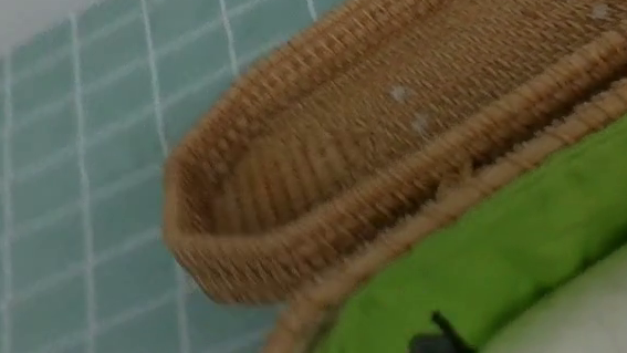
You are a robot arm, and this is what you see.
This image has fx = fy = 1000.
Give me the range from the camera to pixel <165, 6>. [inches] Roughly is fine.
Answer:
23 inches
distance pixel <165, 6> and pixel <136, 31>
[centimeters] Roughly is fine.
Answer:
2 centimeters
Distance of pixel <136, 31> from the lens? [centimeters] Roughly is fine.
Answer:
56 centimeters
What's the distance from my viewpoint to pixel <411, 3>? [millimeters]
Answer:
466 millimeters
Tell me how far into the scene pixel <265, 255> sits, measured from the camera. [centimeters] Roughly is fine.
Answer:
37 centimeters
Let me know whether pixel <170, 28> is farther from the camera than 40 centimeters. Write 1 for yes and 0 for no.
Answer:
1
